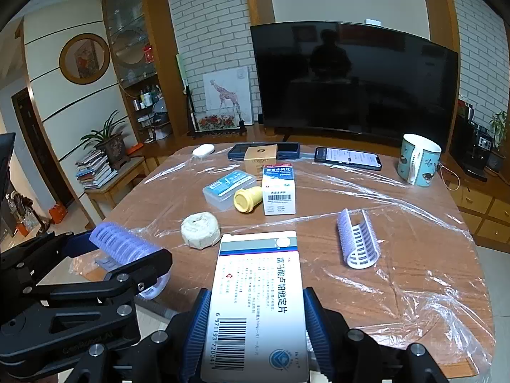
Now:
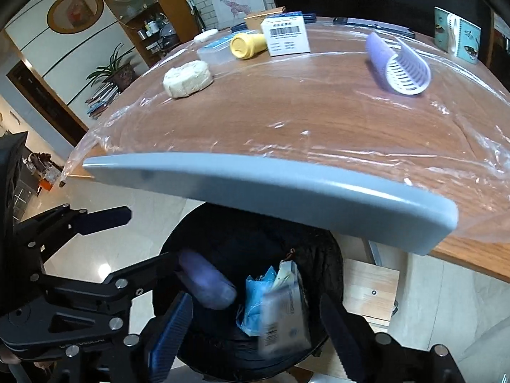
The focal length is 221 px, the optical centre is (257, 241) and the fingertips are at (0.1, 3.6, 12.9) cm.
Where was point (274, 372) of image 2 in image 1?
out of view
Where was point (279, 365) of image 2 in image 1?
out of view
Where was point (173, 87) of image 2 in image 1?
[192, 241]
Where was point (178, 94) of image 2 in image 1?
[194, 246]
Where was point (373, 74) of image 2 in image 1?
[339, 247]
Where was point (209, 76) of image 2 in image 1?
[219, 235]
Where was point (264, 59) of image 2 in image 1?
[260, 218]
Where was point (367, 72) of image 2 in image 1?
[335, 244]
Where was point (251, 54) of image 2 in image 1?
[250, 210]
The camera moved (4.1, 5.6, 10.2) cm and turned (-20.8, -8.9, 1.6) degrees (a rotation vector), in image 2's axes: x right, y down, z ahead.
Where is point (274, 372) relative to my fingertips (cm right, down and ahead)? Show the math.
In image 1: out of view, so can't triangulate
Depth: about 19.1 cm
Right of the camera: about 1.7 cm
Down from the camera: about 13.0 cm
From the fingertips = (right, down, depth) - fingertips = (1.7, 13.0, 19.1) - (0.1, 3.6, 12.9) = (1.6, 9.4, 6.2) cm
If I closed now, would that point be between the fingertips? no
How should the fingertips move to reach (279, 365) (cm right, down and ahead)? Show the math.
In image 1: out of view, so can't triangulate
Depth: about 21.0 cm
Right of the camera: about 2.4 cm
Down from the camera: about 13.4 cm
From the fingertips = (right, down, depth) - fingertips = (2.4, 13.4, 21.0) - (0.1, 3.6, 12.9) = (2.3, 9.8, 8.1) cm
If I closed now, would that point be between the fingertips? no
